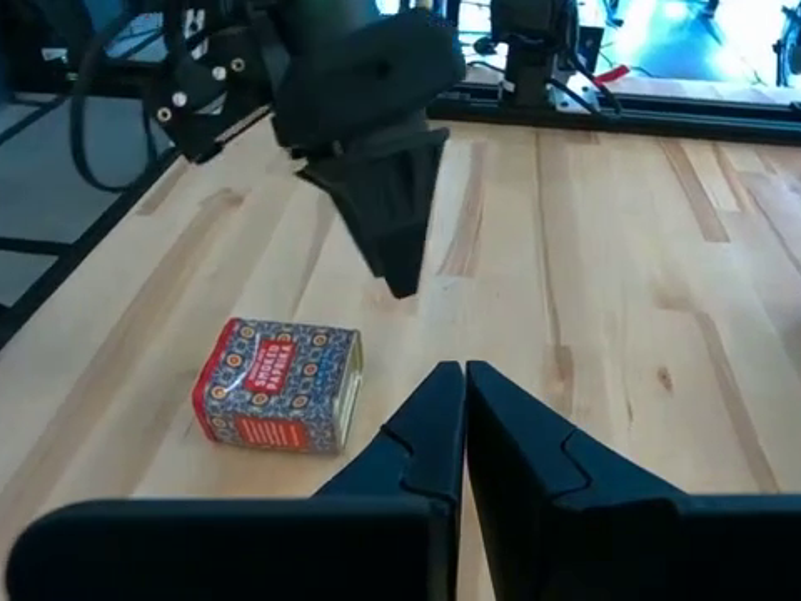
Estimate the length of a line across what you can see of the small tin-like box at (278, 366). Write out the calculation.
True span ≈ 7.4 cm
Opposite edges: (271, 449), (282, 322)
Span in pixels = sqrt((282 - 271)^2 + (449 - 322)^2) = 127 px
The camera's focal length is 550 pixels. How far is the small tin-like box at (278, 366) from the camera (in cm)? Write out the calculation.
Depth = focal length * true span / span in pixels = 550 * 7.4 / 127 = 32.0 cm
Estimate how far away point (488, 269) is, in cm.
44.0
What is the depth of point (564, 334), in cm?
38.8
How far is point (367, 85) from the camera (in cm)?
18.0
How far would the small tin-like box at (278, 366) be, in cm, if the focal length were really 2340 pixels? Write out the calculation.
Depth = focal length * true span / span in pixels = 2340 * 7.4 / 127 = 136.3 cm
